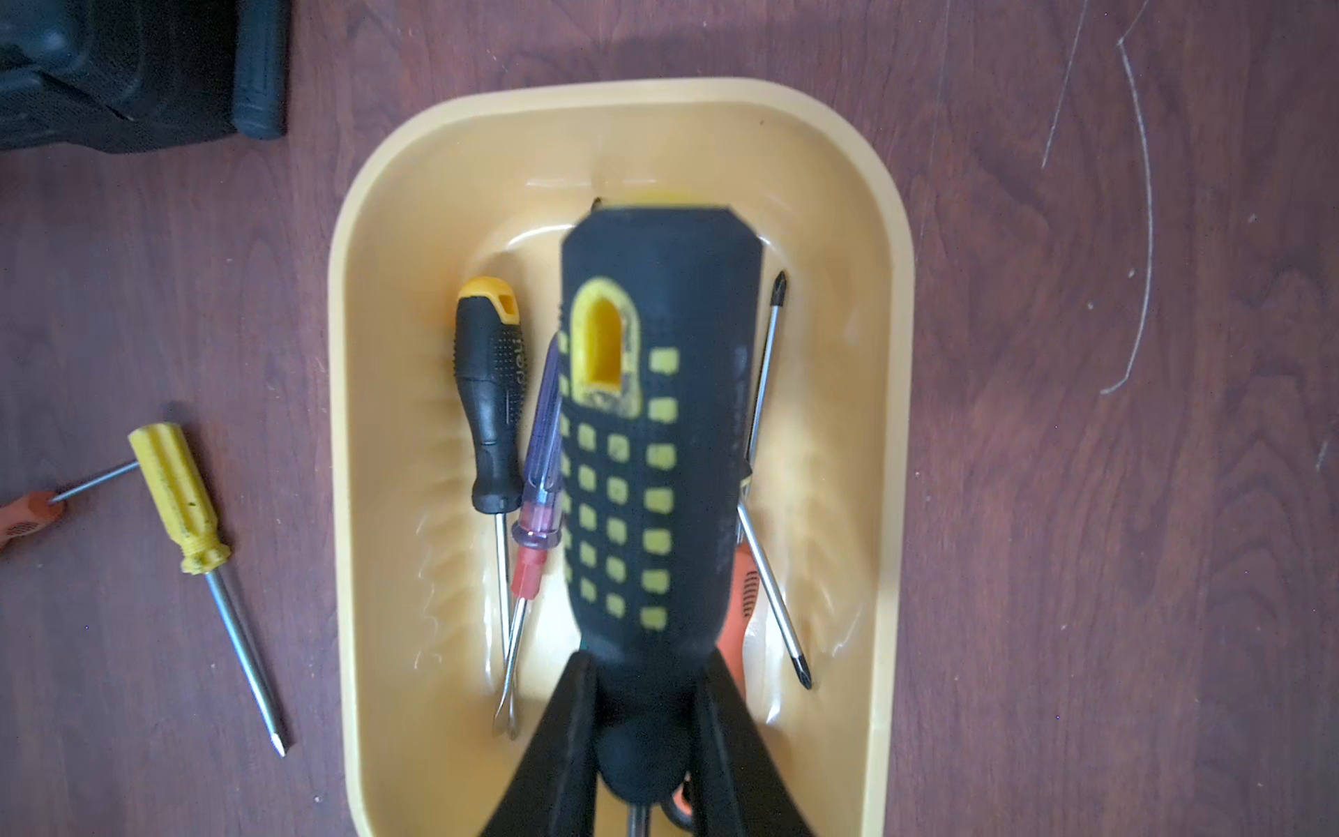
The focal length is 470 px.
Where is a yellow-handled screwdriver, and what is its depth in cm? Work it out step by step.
Location: (169, 469)
Endpoints: (151, 425), (285, 753)
Span in the image = √((285 − 151)² + (753 − 425)²) = 354 px
Real span ≈ 16.3 cm
Depth = focal length × real span ÷ span in the image = 470 × 16.3 ÷ 354 = 21.6 cm
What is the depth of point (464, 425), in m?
0.20
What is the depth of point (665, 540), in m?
0.07
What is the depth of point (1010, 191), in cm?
17.5
